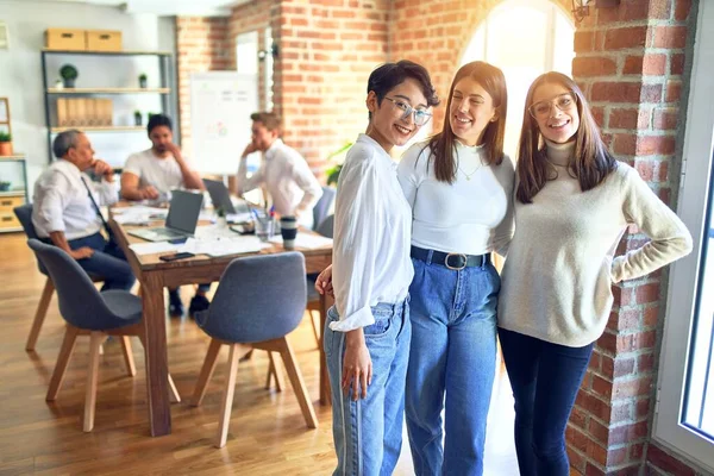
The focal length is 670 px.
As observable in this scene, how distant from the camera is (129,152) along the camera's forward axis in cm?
812

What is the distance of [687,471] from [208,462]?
6.05 ft

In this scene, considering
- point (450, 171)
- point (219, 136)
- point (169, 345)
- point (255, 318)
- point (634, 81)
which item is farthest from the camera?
point (219, 136)

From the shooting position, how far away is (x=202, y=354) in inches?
157

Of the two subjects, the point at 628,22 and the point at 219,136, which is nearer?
the point at 628,22

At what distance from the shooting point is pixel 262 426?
3113 millimetres

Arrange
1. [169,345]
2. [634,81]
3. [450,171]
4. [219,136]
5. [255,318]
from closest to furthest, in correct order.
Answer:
[450,171] → [634,81] → [255,318] → [169,345] → [219,136]

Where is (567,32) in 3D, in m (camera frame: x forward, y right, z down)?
(3.82, 1.20, -1.18)

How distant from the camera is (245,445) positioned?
9.64 feet

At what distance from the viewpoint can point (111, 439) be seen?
117 inches

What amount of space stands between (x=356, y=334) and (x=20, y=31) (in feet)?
23.9

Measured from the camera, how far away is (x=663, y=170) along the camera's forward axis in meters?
2.33

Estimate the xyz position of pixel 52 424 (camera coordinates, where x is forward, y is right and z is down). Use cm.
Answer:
(310, -141, 87)

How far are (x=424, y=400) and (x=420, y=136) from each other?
360 cm

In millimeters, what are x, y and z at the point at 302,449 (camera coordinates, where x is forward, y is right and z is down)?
(2910, -236, 921)

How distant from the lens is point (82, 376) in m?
3.64

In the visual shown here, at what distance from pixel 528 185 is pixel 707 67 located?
2.61ft

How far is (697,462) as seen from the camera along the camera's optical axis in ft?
7.63

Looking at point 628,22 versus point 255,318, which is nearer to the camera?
point 628,22

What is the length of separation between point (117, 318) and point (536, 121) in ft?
6.87

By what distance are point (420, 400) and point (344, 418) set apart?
33 cm

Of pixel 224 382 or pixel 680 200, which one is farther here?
pixel 224 382

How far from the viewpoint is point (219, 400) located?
3.38 meters
